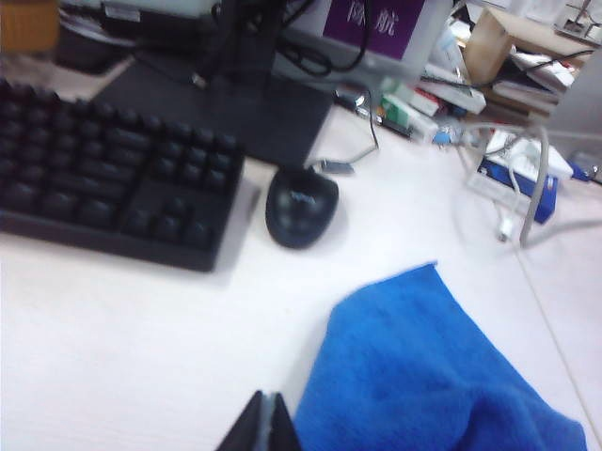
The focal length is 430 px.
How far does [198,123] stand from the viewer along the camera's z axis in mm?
445

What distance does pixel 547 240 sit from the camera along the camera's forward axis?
0.472m

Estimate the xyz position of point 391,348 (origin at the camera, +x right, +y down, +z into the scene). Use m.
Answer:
(0.049, 0.072, 0.254)

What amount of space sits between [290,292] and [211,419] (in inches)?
4.22

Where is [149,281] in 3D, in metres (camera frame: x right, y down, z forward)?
(-0.108, 0.037, 0.289)

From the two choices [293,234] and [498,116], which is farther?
[498,116]

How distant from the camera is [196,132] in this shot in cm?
36.9

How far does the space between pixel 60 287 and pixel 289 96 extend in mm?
377

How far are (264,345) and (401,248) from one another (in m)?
0.172

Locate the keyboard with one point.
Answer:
(109, 184)

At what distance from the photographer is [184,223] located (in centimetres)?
30.1

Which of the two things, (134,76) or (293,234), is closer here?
(293,234)

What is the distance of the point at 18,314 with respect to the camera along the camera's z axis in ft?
0.810

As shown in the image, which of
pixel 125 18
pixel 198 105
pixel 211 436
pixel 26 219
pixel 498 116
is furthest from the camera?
pixel 498 116

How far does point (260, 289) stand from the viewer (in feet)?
1.014

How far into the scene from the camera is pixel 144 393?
23.2 centimetres

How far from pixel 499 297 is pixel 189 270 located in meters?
0.263

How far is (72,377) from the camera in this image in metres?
0.229
